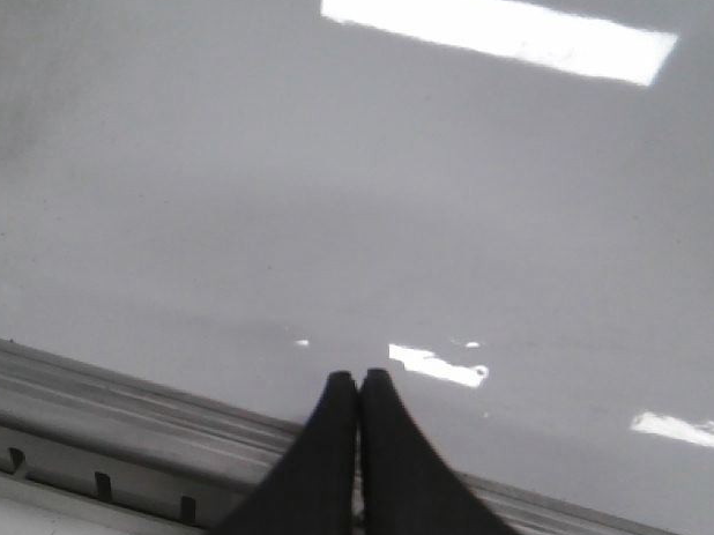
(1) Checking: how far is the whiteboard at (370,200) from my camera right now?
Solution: 18.5 centimeters
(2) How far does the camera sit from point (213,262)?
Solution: 18.4 centimeters
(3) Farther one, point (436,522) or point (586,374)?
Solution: point (586,374)
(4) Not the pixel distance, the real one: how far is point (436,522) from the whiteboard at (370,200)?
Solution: 13.2 centimeters
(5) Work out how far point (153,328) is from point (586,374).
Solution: 13.9 centimeters
